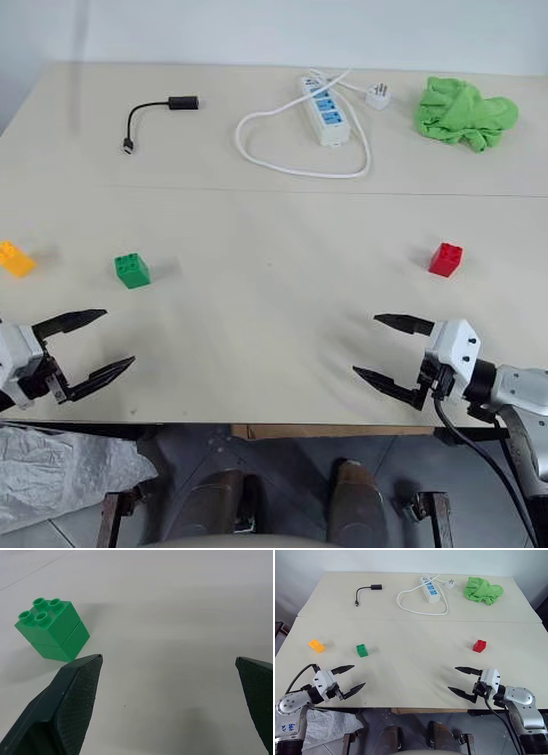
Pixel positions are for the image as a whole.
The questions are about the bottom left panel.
(1) Depth of the green cube at pixel column 52, row 629 from the viewer? Report lengths in m. A rough figure will do.
Solution: 0.15
(2) gripper aperture needed for the green cube at pixel column 52, row 629? Report lengths in m. A rough figure will do.
Solution: 0.05
